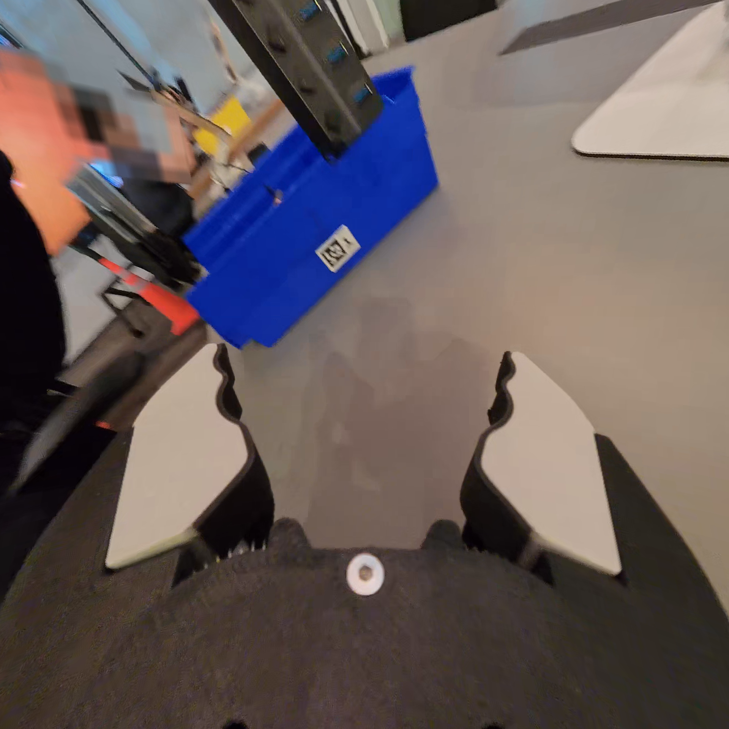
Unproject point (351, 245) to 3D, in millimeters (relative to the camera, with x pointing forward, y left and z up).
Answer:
(325, 14, 126)

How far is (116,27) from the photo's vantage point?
126.94 inches

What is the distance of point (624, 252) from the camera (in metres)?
0.18

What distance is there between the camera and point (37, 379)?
1.066 feet

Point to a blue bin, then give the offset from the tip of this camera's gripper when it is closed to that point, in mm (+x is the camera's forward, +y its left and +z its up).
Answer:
(300, 236), offset (146, 62, 111)

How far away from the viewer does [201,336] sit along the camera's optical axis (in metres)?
2.53

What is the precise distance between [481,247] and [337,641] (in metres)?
0.27

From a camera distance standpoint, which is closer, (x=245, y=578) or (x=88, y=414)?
(x=245, y=578)

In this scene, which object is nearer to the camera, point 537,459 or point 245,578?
point 245,578

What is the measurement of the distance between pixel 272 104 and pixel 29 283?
1.60m

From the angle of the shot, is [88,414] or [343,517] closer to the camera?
[343,517]

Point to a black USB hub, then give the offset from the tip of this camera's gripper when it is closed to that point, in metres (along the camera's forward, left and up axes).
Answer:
(315, 67), offset (0.021, 0.027, 0.150)

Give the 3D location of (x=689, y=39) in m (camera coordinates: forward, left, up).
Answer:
(0.238, -0.253, 0.253)

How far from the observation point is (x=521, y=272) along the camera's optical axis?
0.22 m

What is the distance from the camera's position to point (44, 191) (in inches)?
102.42

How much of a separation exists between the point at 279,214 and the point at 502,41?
461 mm

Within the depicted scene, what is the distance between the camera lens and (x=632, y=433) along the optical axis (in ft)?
0.46

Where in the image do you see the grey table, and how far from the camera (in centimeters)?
[532,276], 21.1 centimeters

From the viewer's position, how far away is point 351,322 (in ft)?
0.97
